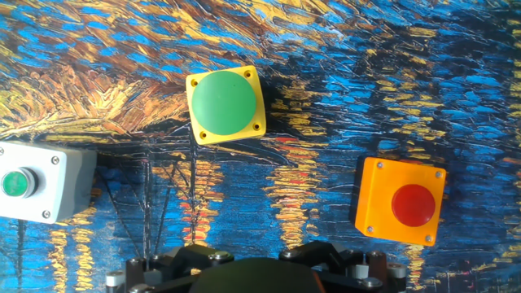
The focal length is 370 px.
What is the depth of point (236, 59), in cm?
42.5
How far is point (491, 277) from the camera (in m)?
0.430
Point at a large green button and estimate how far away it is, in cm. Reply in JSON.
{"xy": [223, 98], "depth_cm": 33.9}
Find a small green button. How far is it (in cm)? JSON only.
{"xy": [15, 183], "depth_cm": 33.6}
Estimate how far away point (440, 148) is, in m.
0.429
